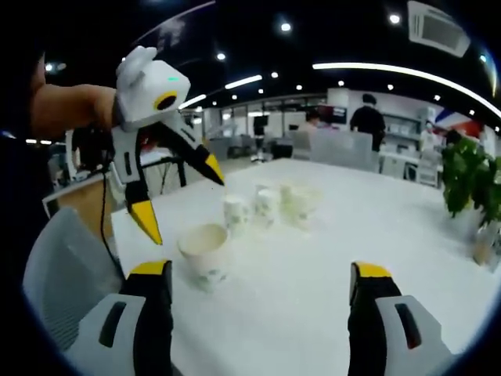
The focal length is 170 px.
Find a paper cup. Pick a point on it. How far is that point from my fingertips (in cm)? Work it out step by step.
Where the fingertips would meet: pixel (272, 258), depth ≈ 12.8 cm
Paper cup: pixel (237, 211), depth ≈ 32.8 cm
Forward = object depth − fingertip depth = 32.8 − 12.8 = 20.0 cm
Right of the fingertips ≈ -5.3 cm
Down from the fingertips ≈ -1.3 cm
Total distance = √(forward² + right² + down²) = √(20.0² + (-5.3)² + (-1.3)²) = 20.7 cm
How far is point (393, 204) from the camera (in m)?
0.460
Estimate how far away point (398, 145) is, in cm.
313.7
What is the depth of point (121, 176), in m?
0.124
